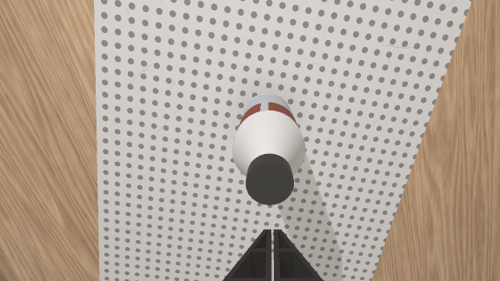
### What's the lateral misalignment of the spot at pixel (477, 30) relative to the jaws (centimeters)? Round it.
The lateral move that lines the hand up with the spot at pixel (477, 30) is 25 cm to the right.

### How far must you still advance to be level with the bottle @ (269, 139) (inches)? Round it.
Ignoring sideways offset, the bottle @ (269, 139) is ahead of the fingertips along the gripper's pointing direction by 3 in.

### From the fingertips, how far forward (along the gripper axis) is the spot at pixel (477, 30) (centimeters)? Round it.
The spot at pixel (477, 30) lies ahead of the gripper tips, along the gripper axis, by 25 cm.

